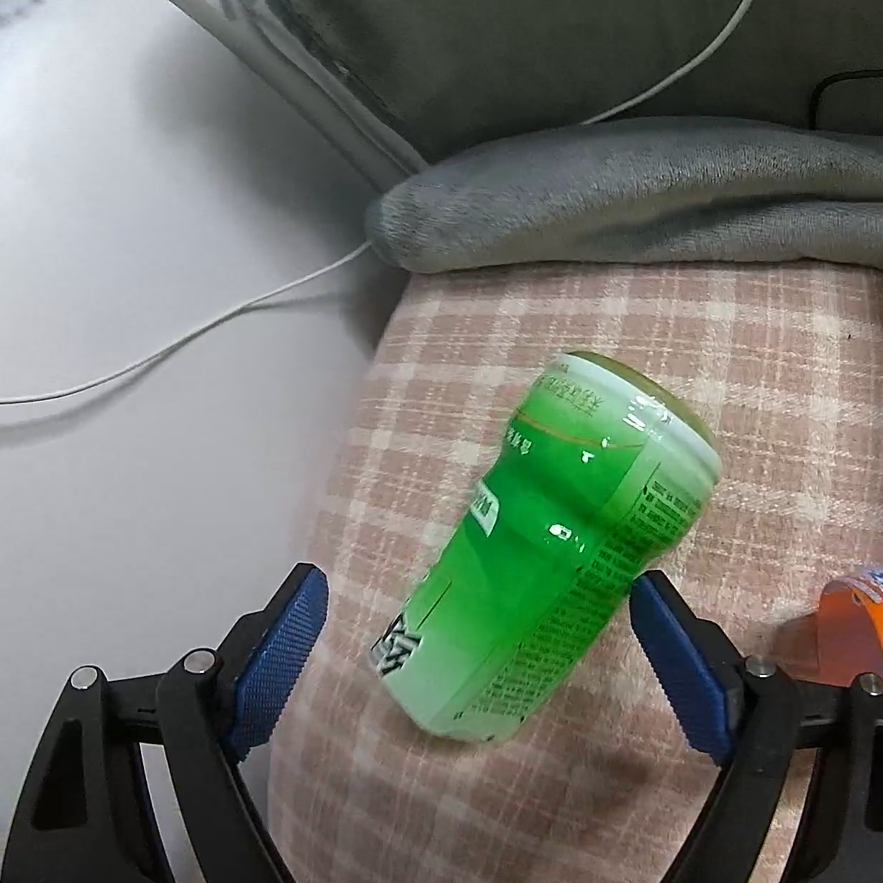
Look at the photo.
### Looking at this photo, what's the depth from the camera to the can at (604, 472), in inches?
The camera is 4 inches from the can at (604, 472).

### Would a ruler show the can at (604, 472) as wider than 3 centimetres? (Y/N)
Y.

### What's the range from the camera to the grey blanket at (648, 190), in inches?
Around 6 inches.

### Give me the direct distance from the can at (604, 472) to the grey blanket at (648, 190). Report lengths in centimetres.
Roughly 13 centimetres in a straight line.

